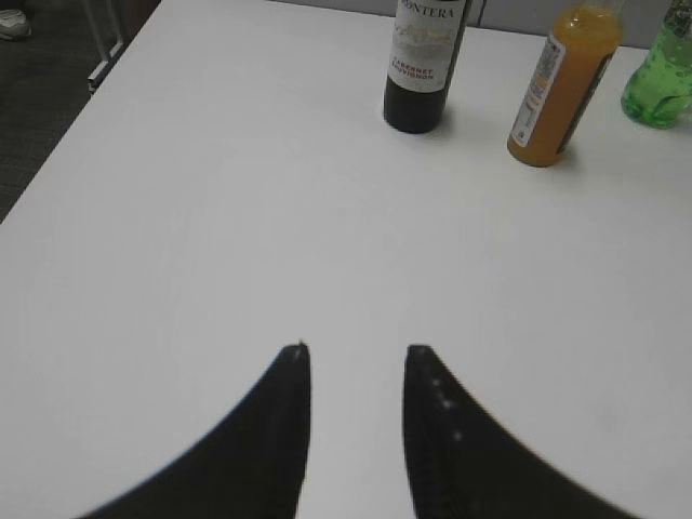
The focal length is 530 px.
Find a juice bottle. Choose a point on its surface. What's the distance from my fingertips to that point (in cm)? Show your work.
Where the fingertips would meet: at (358, 387), depth: about 12.0 cm
Juice bottle: at (562, 87), depth: about 45.1 cm
Forward = object depth - fingertip depth = 45.1 - 12.0 = 33.1 cm
Right of the fingertips: about 17.8 cm
Down from the fingertips: about -16.5 cm
Straight-line distance = sqrt(forward^2 + right^2 + down^2) = sqrt(33.1^2 + 17.8^2 + (-16.5)^2) = 41.0 cm
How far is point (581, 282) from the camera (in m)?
0.427
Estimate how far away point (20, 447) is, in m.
0.331
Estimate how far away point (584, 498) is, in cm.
6.5
